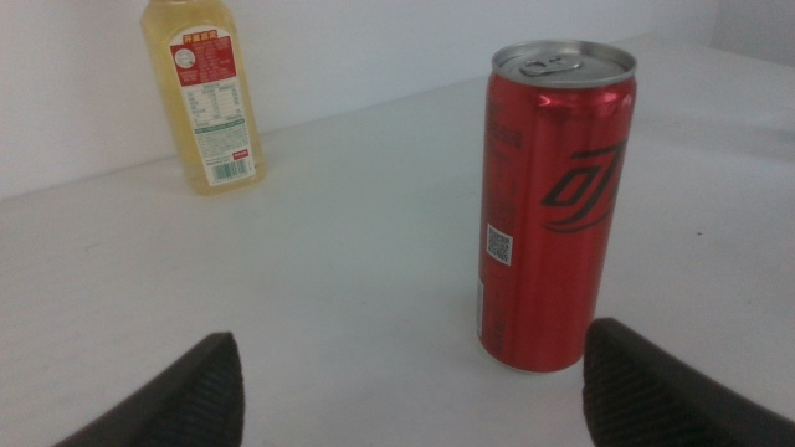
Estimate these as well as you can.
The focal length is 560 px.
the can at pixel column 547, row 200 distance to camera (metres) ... 0.22
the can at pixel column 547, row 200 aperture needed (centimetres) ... 5
